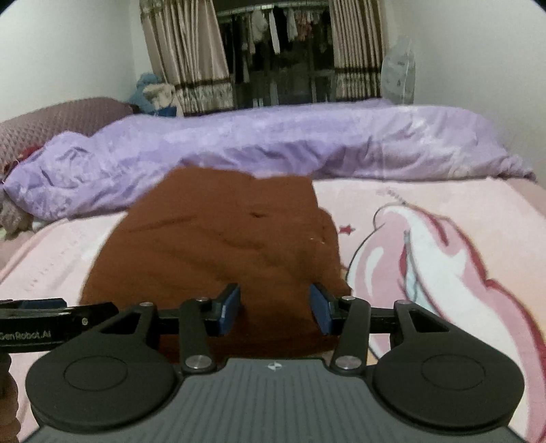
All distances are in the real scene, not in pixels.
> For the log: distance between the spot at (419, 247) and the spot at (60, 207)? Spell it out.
Three feet
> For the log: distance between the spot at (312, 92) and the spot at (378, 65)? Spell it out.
Five feet
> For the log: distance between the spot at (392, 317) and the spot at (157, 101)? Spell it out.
Nine feet
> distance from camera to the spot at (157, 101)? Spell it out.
Seven feet
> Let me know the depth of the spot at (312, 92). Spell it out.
Eleven feet
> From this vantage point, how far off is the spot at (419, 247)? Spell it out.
One foot
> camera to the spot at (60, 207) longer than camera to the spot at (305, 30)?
Nope
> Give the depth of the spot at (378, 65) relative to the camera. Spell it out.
Seven feet
